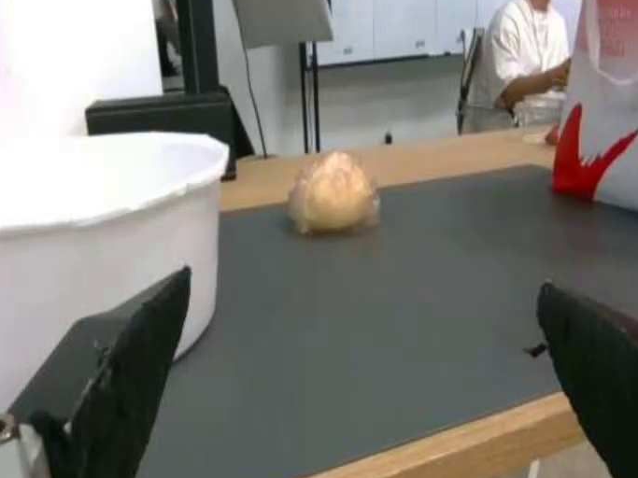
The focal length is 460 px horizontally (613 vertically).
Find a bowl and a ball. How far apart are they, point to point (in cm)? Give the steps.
Bowl: at (48, 248), depth ≈ 23.0 cm
Ball: at (333, 191), depth ≈ 46.8 cm
Gap across the image ≈ 16.2 cm
Depth gap = 46.8 - 23.0 = 23.8 cm
Total distance = sqrt(gap across the image^2 + depth gap^2) = sqrt(16.2^2 + 23.8^2) = 28.8 cm
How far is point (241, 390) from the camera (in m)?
0.292
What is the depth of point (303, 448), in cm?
25.3
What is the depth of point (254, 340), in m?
0.339
